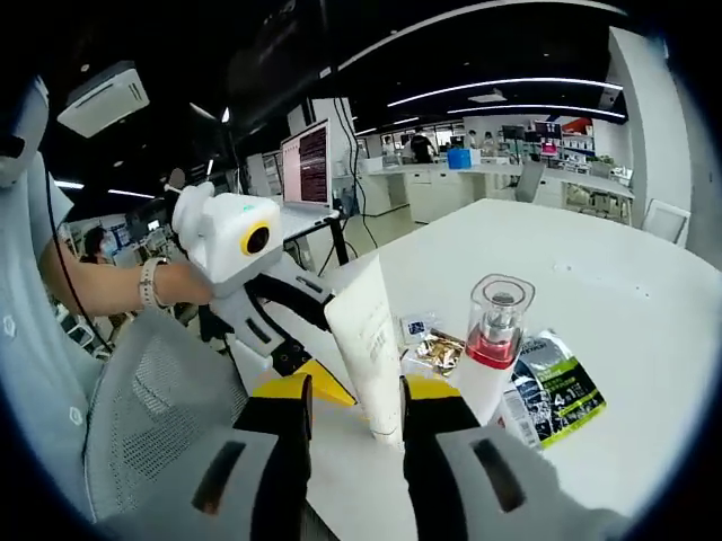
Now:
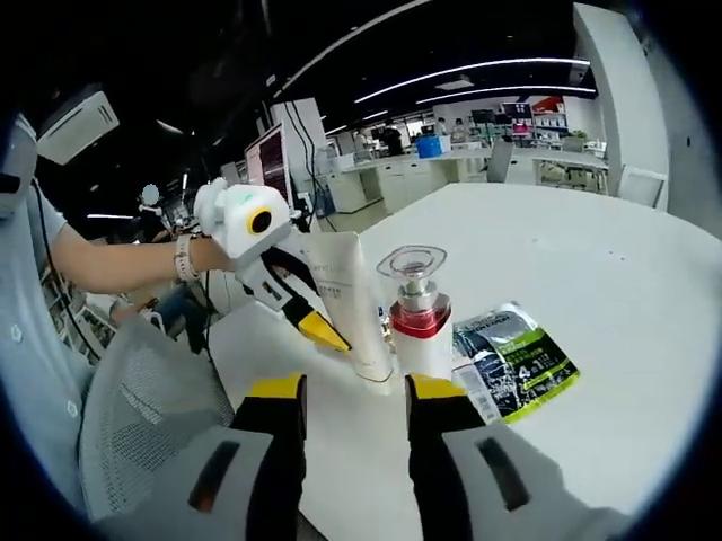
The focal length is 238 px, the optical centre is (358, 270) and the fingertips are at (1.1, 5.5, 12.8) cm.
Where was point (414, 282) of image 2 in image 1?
[502, 315]
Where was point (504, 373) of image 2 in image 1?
[541, 400]
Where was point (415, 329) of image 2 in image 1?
[493, 360]
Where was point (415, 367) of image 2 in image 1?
[477, 395]
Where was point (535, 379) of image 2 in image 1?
[568, 407]
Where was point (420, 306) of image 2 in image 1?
[500, 337]
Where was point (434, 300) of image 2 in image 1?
[513, 334]
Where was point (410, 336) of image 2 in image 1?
[486, 366]
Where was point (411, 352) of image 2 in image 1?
[483, 380]
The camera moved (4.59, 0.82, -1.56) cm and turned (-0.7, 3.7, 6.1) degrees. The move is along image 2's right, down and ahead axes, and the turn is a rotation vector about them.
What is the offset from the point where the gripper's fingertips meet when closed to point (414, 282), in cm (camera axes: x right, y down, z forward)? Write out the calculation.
In image 1: (502, 315)
Lens distortion: too large to triangulate
Depth ~ 14.2 cm
Right of the camera = (x - centre x) * depth / focal length = (414 - 358) * 14.2 / 238 = 3.3 cm
Down from the camera = (y - centre y) * depth / focal length = (282 - 270) * 14.2 / 238 = 0.7 cm
Offset = (right, down, depth) - fingertips = (3.3, 0.7, 14.2) - (1.1, 5.5, 12.8) = (2.2, -4.8, 1.4) cm
Between the fingers? no
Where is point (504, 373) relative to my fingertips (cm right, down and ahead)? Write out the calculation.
In image 1: (541, 400)
Lens distortion: too large to triangulate
Depth ~ 20.2 cm
Right of the camera ~ 15.7 cm
Down from the camera ~ 11.1 cm
Offset = (right, down, depth) - fingertips = (15.7, 11.1, 20.2) - (1.1, 5.5, 12.8) = (14.6, 5.6, 7.4) cm
Between the fingers? no
